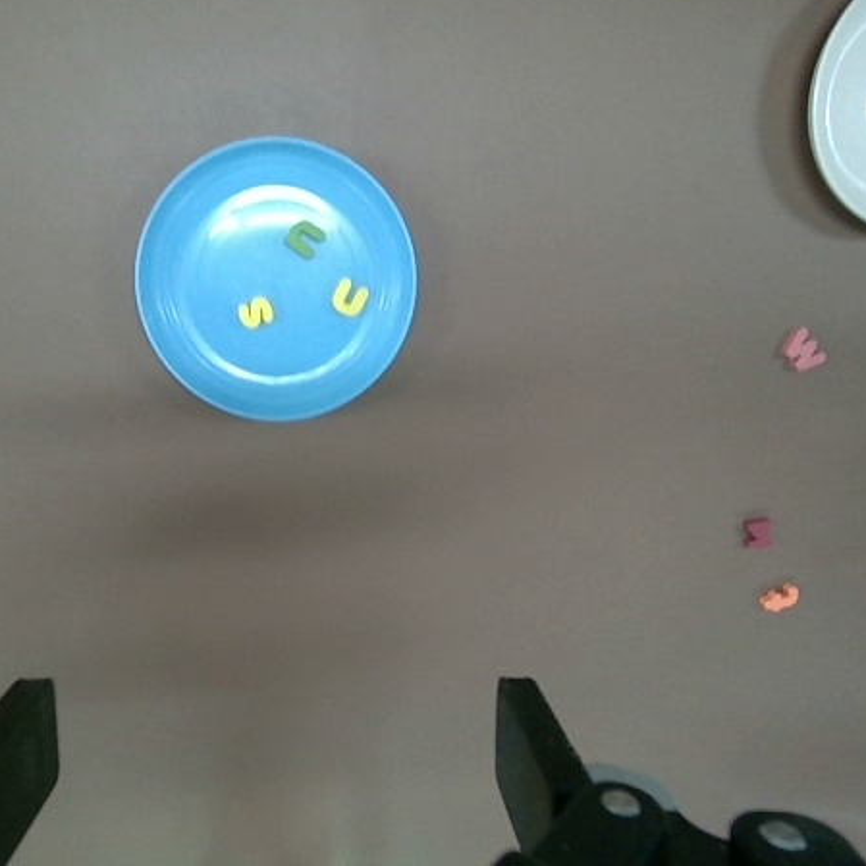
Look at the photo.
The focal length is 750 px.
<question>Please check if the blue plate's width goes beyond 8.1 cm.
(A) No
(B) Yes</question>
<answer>(B) Yes</answer>
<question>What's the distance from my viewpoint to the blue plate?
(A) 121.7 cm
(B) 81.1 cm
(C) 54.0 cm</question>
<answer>(C) 54.0 cm</answer>
